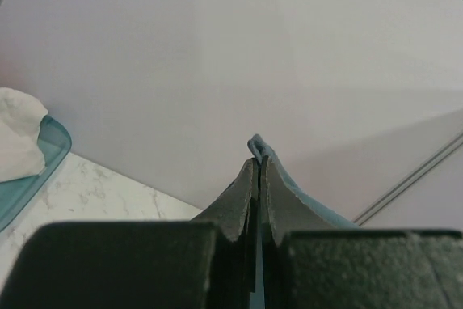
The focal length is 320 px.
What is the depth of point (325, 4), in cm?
72.8
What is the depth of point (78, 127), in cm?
79.5
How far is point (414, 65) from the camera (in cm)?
85.7
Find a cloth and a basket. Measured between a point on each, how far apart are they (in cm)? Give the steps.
Cloth: at (16, 133), depth ≈ 71.2 cm
Basket: at (14, 199), depth ≈ 63.7 cm
Difference across the image ≈ 14.4 cm
Depth difference = 71.2 - 63.7 = 7.5 cm
Straight-line distance = √(difference across the image² + depth difference²) = √(14.4² + 7.5²) = 16.2 cm
